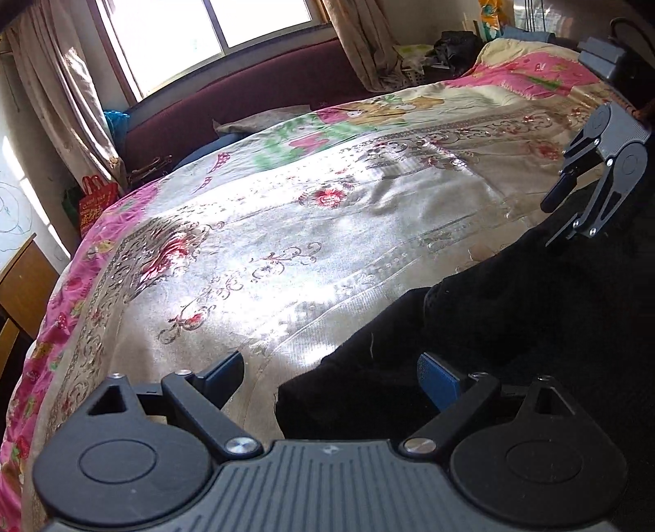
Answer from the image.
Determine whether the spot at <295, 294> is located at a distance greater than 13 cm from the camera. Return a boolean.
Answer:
True
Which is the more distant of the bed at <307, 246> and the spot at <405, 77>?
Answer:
The spot at <405, 77>.
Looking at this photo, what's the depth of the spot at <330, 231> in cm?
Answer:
About 36.5 cm.
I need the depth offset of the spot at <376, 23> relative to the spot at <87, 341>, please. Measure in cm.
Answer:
About 102.8 cm.
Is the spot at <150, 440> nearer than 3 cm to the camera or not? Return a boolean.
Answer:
False
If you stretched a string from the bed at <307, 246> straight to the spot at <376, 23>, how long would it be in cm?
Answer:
About 191.6 cm.
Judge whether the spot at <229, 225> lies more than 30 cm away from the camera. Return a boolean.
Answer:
True
